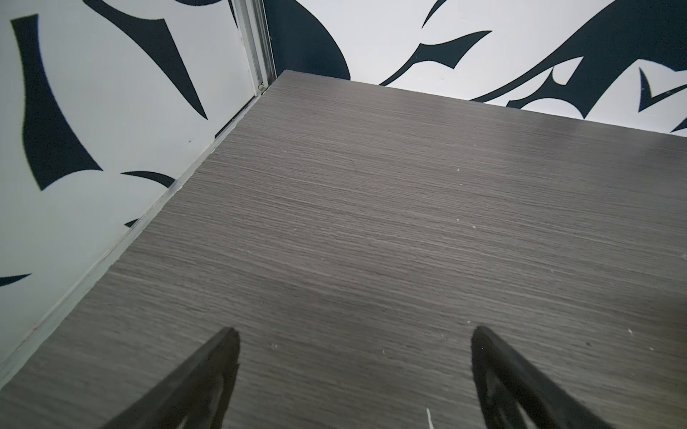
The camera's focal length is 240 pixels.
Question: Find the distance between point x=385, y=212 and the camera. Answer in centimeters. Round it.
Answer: 23 centimetres

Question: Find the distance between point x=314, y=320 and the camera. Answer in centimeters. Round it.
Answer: 17 centimetres

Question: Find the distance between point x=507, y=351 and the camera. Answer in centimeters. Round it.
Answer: 8 centimetres

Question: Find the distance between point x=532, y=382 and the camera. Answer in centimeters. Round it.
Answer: 7 centimetres

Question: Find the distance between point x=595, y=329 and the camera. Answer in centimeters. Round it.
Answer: 18 centimetres

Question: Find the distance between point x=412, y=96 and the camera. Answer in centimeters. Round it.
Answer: 40 centimetres

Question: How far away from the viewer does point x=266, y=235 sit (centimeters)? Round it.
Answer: 21 centimetres

